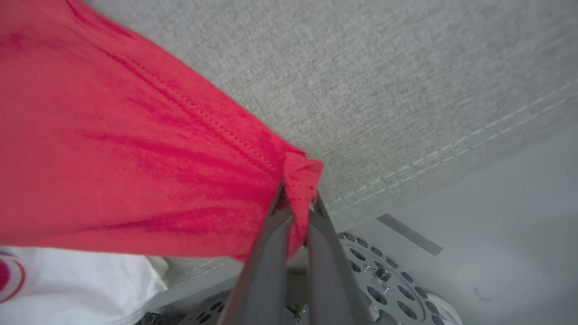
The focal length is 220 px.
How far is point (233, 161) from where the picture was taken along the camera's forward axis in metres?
0.10

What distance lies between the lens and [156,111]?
101mm

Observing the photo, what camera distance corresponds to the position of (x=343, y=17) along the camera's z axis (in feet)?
0.28

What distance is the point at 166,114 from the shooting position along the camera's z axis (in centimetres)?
10.2

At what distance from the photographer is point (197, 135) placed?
103 millimetres
